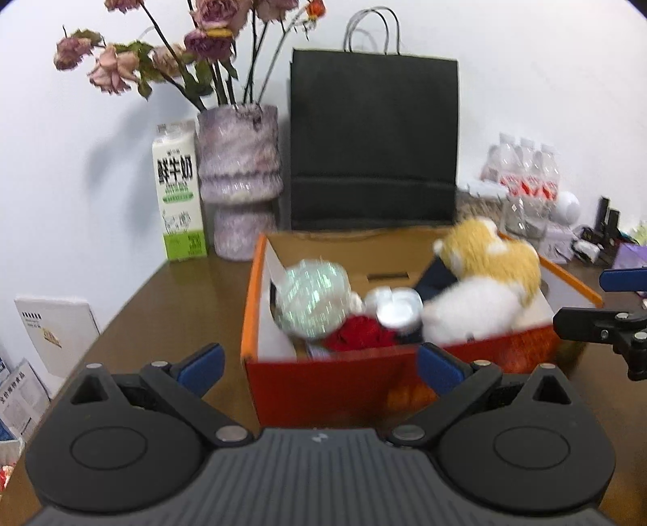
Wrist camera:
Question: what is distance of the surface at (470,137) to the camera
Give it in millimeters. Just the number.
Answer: 508

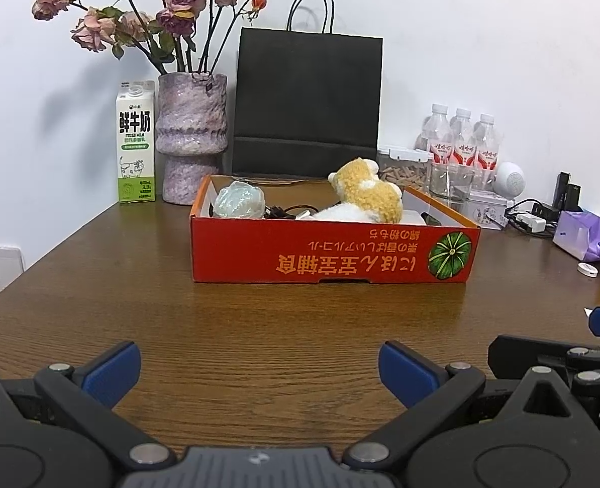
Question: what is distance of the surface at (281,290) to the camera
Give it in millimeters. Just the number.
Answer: 386

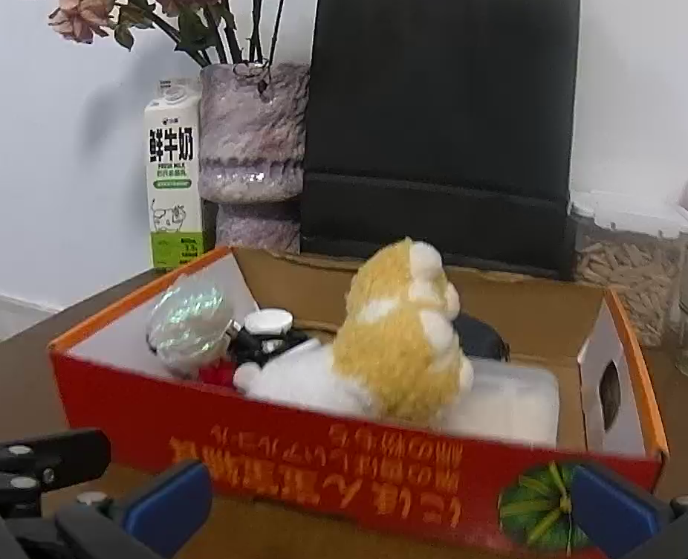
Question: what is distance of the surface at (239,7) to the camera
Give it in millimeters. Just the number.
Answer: 576

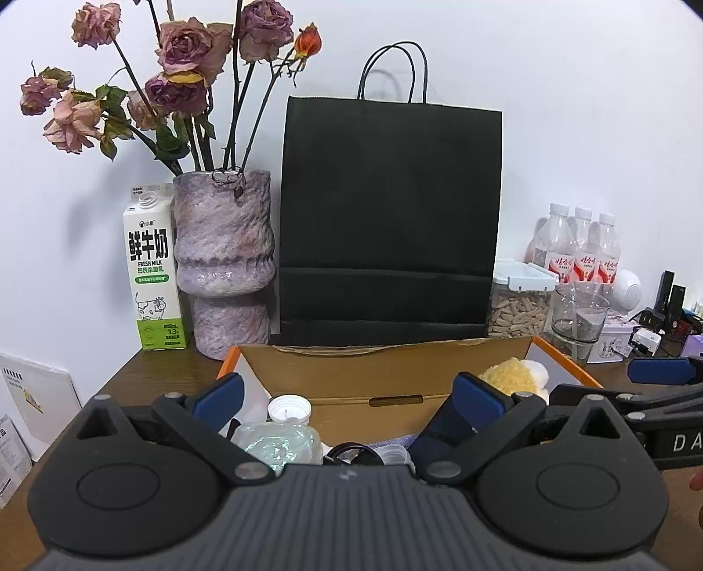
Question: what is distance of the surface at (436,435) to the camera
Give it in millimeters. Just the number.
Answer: 227

